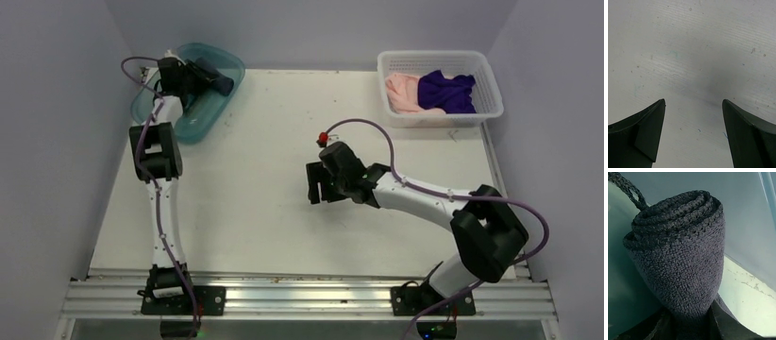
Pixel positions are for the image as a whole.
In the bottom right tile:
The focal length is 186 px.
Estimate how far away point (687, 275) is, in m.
0.087
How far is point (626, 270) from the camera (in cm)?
12.1
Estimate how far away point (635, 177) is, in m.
0.128
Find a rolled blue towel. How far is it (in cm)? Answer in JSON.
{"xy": [678, 255], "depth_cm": 8.0}
